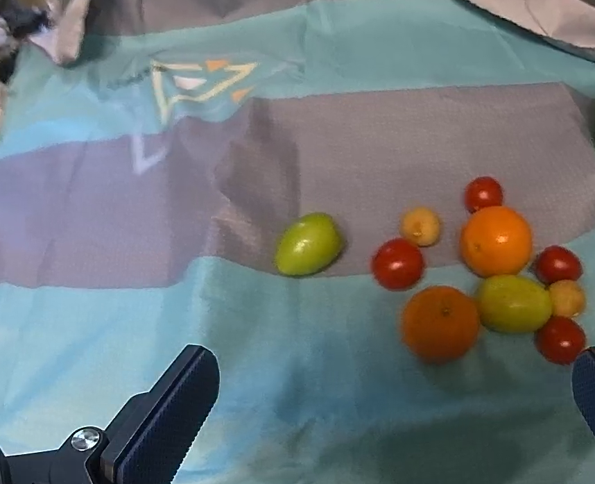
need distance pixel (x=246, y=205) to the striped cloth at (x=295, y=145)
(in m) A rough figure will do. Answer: approximately 0.08 m
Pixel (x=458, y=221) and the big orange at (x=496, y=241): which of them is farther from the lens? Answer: pixel (x=458, y=221)
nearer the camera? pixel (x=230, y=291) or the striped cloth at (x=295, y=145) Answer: pixel (x=230, y=291)
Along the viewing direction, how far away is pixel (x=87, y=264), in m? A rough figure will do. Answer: approximately 0.30 m
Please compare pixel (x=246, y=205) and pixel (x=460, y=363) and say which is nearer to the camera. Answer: pixel (x=460, y=363)
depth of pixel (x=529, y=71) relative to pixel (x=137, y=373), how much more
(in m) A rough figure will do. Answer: approximately 0.15 m
